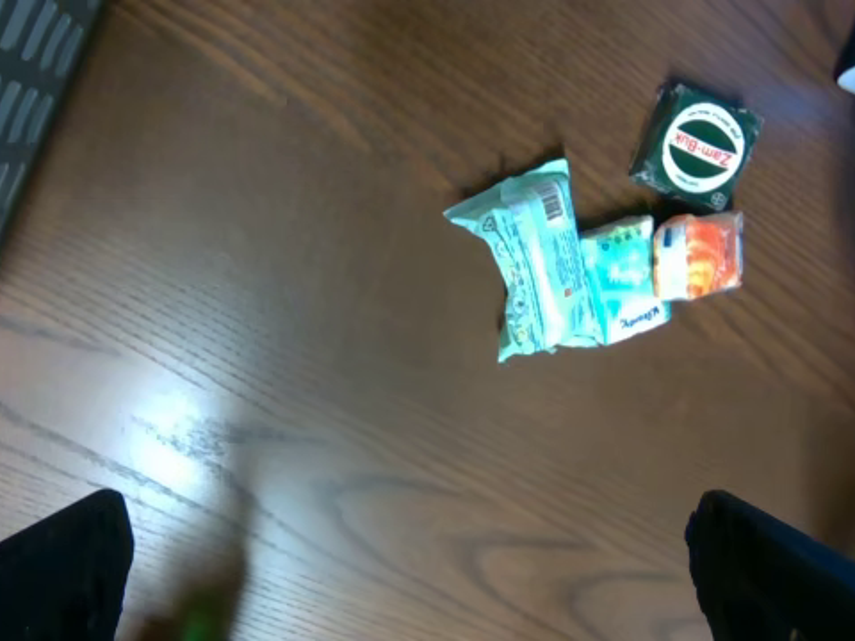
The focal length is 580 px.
<question>Any idea how wide the snack bag at (695, 241) is? I need it in mm. Reply in plain English.</question>
<answer>Maybe 58 millimeters.</answer>
<question>Range to the teal packet at (521, 214)? I need it in mm. Reply in plain English.</question>
<answer>Maybe 345 millimeters.</answer>
<question>Please report the distance between the lens and the snack bag at (695, 241). I need it in mm. Reply in plain English.</question>
<answer>The depth is 356 millimeters.</answer>
